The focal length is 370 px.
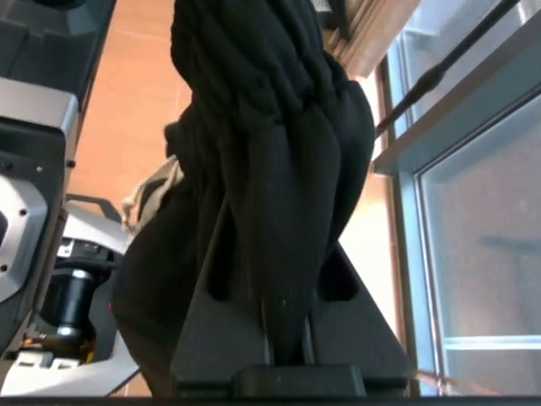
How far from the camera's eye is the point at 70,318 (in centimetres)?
93.4

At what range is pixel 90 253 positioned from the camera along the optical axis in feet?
3.253

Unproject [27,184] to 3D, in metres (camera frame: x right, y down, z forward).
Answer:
(-0.282, -0.022, 0.396)

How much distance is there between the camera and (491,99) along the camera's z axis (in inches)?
49.60

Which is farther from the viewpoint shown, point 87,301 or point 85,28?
point 87,301

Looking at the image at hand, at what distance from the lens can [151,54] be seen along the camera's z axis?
155.1cm

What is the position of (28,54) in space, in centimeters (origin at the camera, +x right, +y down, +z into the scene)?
(-30.5, -18.8, 43.0)

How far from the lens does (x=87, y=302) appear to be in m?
0.965

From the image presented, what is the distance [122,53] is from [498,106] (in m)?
1.457

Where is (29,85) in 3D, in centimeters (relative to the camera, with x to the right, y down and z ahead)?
(-29.3, -14.4, 41.6)

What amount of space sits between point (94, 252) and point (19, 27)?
0.691m

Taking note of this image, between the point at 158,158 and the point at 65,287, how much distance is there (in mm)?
601

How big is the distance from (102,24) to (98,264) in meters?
0.709

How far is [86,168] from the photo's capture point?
1305 mm

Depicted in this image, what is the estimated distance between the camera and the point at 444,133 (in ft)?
4.774

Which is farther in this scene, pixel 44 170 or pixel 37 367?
pixel 37 367

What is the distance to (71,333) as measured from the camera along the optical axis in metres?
0.926

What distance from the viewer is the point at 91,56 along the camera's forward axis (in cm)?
46.2

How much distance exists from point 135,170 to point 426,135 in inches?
44.75

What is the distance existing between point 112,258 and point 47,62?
68.6 centimetres

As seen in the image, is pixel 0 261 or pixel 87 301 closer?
pixel 0 261
